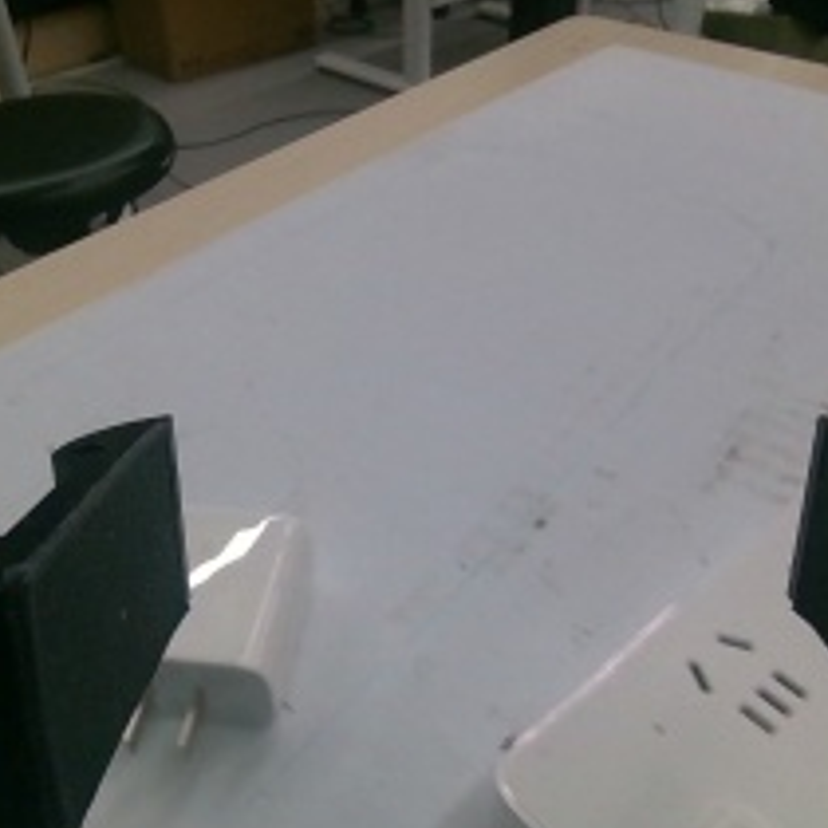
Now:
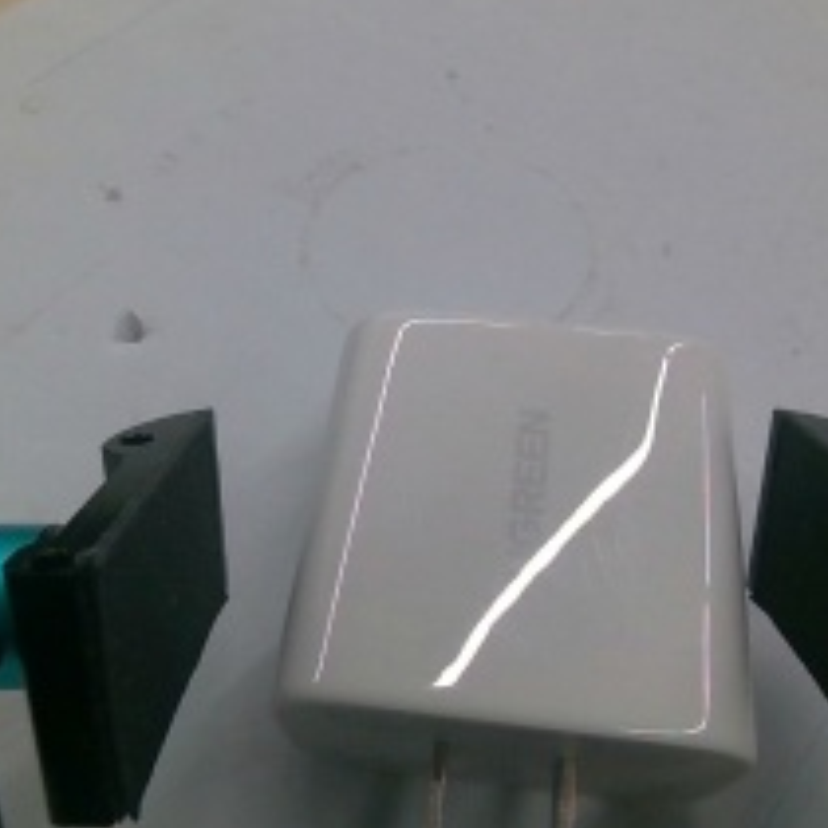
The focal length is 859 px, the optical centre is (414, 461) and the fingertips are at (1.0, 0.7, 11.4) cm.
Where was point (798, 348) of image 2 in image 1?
[393, 528]
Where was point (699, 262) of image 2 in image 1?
[355, 484]
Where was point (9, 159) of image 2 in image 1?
out of view
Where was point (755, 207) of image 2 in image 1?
[393, 455]
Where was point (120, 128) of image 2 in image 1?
[62, 413]
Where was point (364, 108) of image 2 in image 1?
[197, 403]
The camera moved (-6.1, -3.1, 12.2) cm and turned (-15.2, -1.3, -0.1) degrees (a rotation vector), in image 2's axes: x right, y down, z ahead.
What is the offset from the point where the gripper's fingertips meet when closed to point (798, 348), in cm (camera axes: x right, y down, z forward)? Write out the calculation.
Same point in image 1: (393, 528)
Lens distortion: small
Without the rotation = (393, 528) rotated by (15.2, 1.3, 0.1) degrees = (413, 298)
Parallax in x = 413 - 798 = -385 px
Pixels from centre = 413 - 414 = -1 px
Depth = (focal length × move right - pixels from centre × move ahead) / parallax = (859 × (-6.1) - (-1) × 12.2) / (-385) = (-5239.9 - (-12.2)) / (-385) = -5227.7 / (-385) = 13.6 cm
Right of the camera = (x - centre x) × depth / focal length = (798 - 414) × 13.6 / 859 = 6.1 cm
Down from the camera = (y - centre y) × depth / focal length = (348 - 461) × 13.6 / 859 = -1.8 cm
Offset = (right, down, depth) - fingertips = (6.1, -1.8, 13.6) - (1.0, 0.7, 11.4) = (5.1, -2.5, 2.2) cm
Is that point where the fingertips would close? no
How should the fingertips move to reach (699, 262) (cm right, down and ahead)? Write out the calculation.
Same point in image 1: (355, 484)
Lens distortion: small
Without the rotation = (355, 484) rotated by (15.2, 1.3, 0.1) degrees = (373, 252)
Parallax in x = 373 - 699 = -326 px
Pixels from centre = 373 - 414 = -41 px
Depth = (focal length × move right - pixels from centre × move ahead) / parallax = (859 × (-6.1) - (-41) × 12.2) / (-326) = (-5239.9 - (-500.2)) / (-326) = -4739.7 / (-326) = 14.5 cm
Right of the camera = (x - centre x) × depth / focal length = (699 - 414) × 14.5 / 859 = 4.8 cm
Down from the camera = (y - centre y) × depth / focal length = (262 - 461) × 14.5 / 859 = -3.4 cm
Offset = (right, down, depth) - fingertips = (4.8, -3.4, 14.5) - (1.0, 0.7, 11.4) = (3.8, -4.1, 3.1) cm
Is that point where the fingertips would close? no
